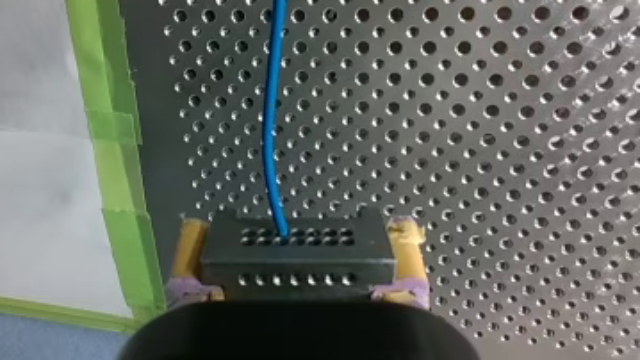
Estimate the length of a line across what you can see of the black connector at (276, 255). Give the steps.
Physical span: about 3.9 cm
Endpoints: (201, 259), (390, 251)
Span in the image = sqrt((390 - 201)^2 + (259 - 251)^2) = 189 px
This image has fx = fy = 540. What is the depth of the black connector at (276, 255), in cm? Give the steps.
Distance from the camera = focal length * physical span / span in the image = 540 * 3.9 / 189 = 11.1 cm
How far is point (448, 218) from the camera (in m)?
0.38
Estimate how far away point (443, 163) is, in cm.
36.0
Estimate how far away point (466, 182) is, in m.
0.36
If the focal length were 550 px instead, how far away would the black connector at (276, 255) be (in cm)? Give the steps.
Distance from the camera = focal length * physical span / span in the image = 550 * 3.9 / 189 = 11.3 cm
